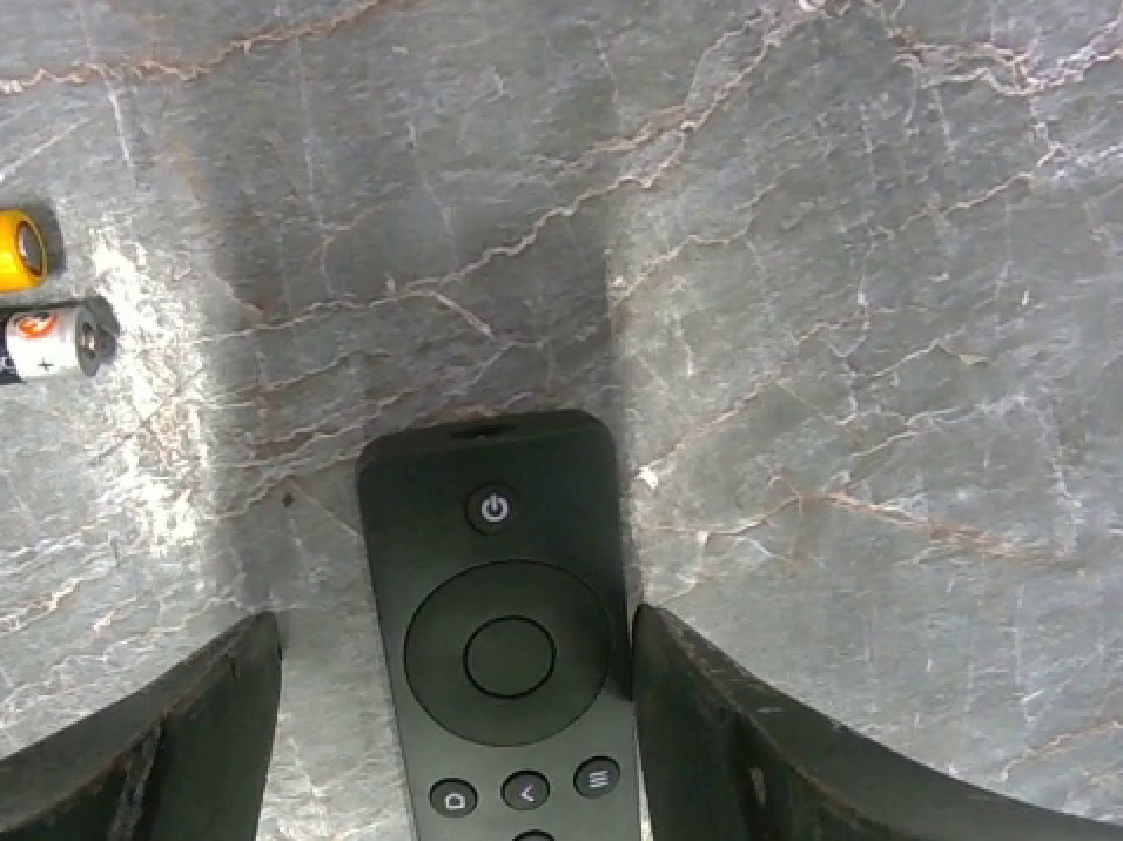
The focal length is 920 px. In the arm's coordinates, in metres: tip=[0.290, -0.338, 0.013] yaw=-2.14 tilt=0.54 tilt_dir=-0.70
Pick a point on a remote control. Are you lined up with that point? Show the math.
Remote control: pixel (489, 517)
Going straight down, the gripper lands at: (451, 639)
Error right in the image: about 0.006 m
Error up in the image: about 0.024 m
Image right, in the arm's axes = (cos(yaw), sin(yaw)) = (cos(-2.14), sin(-2.14)) = (-0.539, -0.842)
Image up, in the arm's axes = (-sin(yaw), cos(yaw)) = (0.842, -0.539)
Move = error right * image right + error up * image up = 0.006 * (-0.539, -0.842) + 0.024 * (0.842, -0.539) = (0.017, -0.018) m
Target = tip + move = (0.290, -0.338) + (0.017, -0.018) = (0.307, -0.356) m
Length of the move = sqrt(0.017^2 + (-0.018)^2) = 0.025 m
Lined up (within 0.02 m)? 0.025 >= 0.02, so no
